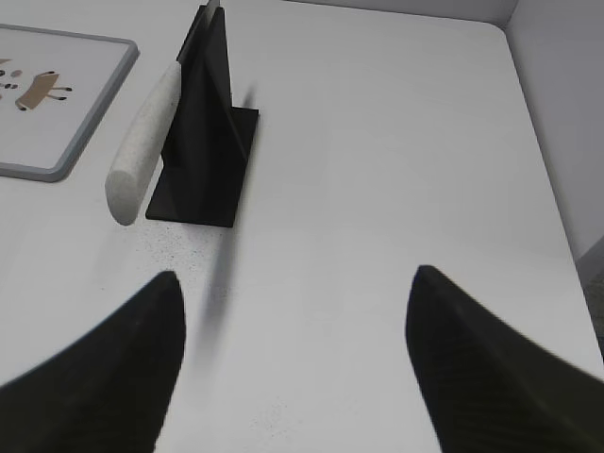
the surface at (549, 230) to the surface at (9, 113) straight line (millimetres) = 541
white handle position in the image = (142, 141)
